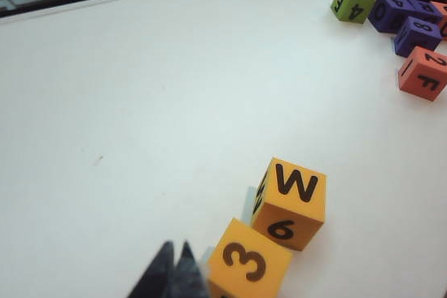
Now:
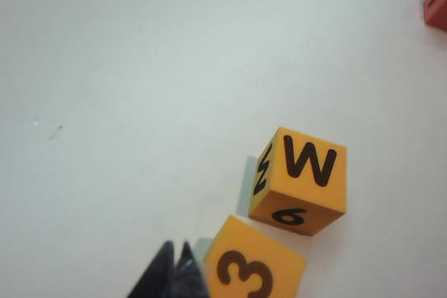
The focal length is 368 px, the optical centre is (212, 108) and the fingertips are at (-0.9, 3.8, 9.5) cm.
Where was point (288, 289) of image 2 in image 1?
[277, 274]
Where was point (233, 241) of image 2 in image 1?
[235, 236]
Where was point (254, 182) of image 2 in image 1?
[253, 205]
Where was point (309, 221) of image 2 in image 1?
[297, 235]
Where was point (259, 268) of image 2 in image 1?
[255, 256]
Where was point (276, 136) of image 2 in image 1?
[270, 165]
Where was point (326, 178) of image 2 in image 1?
[309, 196]
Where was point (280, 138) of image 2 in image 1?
[273, 166]
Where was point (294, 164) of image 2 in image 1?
[283, 185]
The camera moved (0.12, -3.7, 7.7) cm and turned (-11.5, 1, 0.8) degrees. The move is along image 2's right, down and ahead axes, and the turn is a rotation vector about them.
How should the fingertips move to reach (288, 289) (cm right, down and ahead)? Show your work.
In image 1: (277, 274)
Lens distortion: small
With the camera's turn undone = (277, 274) rotated by (11.5, -1, -0.8) degrees = (268, 190)
Shift in y = 190 - 289 = -99 px
Pixels from centre = 190 - 108 = 82 px
Depth = (focal length · move down - pixels from centre · move ahead) / shift = (368 · (-3.7) - 82 · 7.7) / (-99) = (-1361.6 - 631.4) / (-99) = -1993 / (-99) = 20.1 cm
Right of the camera = (x - centre x) · depth / focal length = (288 - 212) · 20.1 / 368 = 4.2 cm
Down from the camera = (y - centre y) · depth / focal length = (289 - 108) · 20.1 / 368 = 9.9 cm
From the fingertips = (right, down, depth) - fingertips = (4.2, 9.9, 20.1) - (-0.9, 3.8, 9.5) = (5.1, 6.1, 10.6) cm
Is that point where the fingertips would close? no
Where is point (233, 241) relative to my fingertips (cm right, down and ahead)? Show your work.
In image 1: (235, 236)
Lens distortion: small
With the camera's turn undone = (235, 236) rotated by (11.5, -1, -0.8) degrees = (229, 157)
Shift in y = 157 - 241 = -84 px
Pixels from centre = 157 - 108 = 49 px
Depth = (focal length · move down - pixels from centre · move ahead) / shift = (368 · (-3.7) - 49 · 7.7) / (-84) = (-1361.6 - 377.3) / (-84) = -1738.9 / (-84) = 20.7 cm
Right of the camera = (x - centre x) · depth / focal length = (233 - 212) · 20.7 / 368 = 1.2 cm
Down from the camera = (y - centre y) · depth / focal length = (241 - 108) · 20.7 / 368 = 7.5 cm
From the fingertips = (right, down, depth) - fingertips = (1.2, 7.5, 20.7) - (-0.9, 3.8, 9.5) = (2.1, 3.7, 11.2) cm
Is that point where the fingertips would close? no
